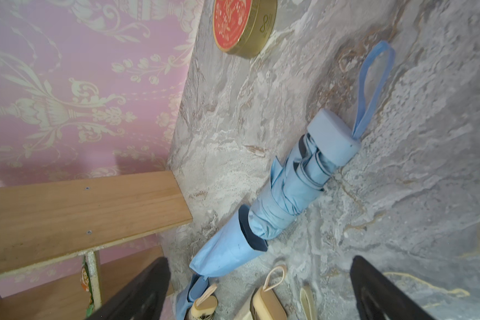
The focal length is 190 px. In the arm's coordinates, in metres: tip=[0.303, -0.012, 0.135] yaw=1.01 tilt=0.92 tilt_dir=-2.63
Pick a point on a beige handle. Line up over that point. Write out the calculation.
Beige handle: at (211, 289)
Where the gripper would land: (357, 212)
Error right in the image ≈ -0.277 m
Error up in the image ≈ -0.227 m
Image right, in the arm's axes = (cos(yaw), sin(yaw)) = (cos(1.01), sin(1.01)) = (0.532, 0.847)
Image up, in the arm's axes = (-sin(yaw), cos(yaw)) = (-0.847, 0.532)
Move = error right × image right + error up × image up = -0.277 × (0.532, 0.847) + (-0.227) × (-0.847, 0.532) = (0.045, -0.355) m
Goal = tip + move = (0.303, -0.012) + (0.045, -0.355) = (0.348, -0.367) m
Distance to move = √(0.045² + (-0.355)²) = 0.358 m
Lined up before the move (within 0.02 m)? 0.358 ≥ 0.02, so no
